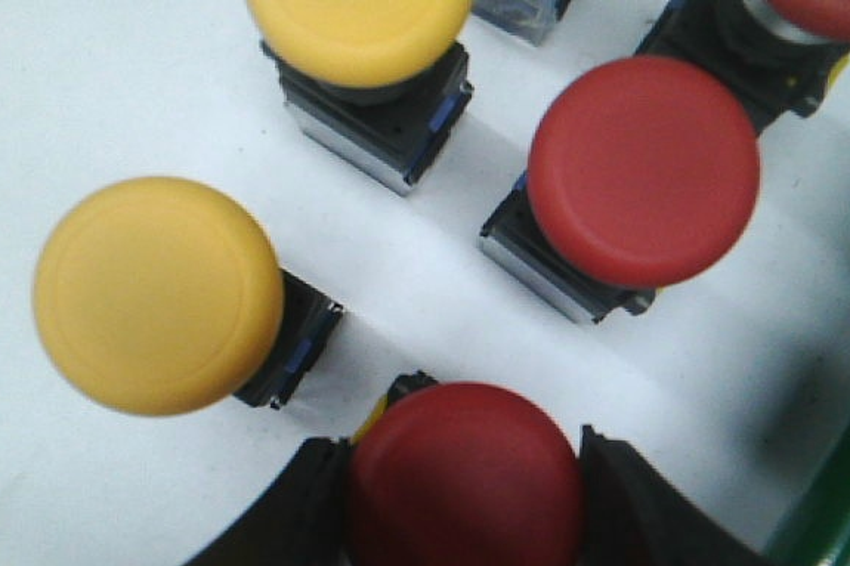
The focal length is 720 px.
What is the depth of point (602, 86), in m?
0.118
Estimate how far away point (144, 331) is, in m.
0.113
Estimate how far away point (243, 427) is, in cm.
18.7
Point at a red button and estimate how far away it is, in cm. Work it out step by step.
Location: (645, 154)
Edges: (562, 254), (726, 90)
Span in pixels = sqrt((726 - 562)**2 + (254 - 90)**2) = 232 px
Real span ~ 3.8 cm
Distance = focal length * real span / span in pixels = 720 * 3.8 / 232 = 11.8 cm
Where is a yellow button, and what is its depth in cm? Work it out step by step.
Location: (158, 284)
Edges: (34, 296), (283, 296)
Span in pixels = 283 - 34 = 249 px
Real span ~ 3.8 cm
Distance = focal length * real span / span in pixels = 720 * 3.8 / 249 = 11.0 cm
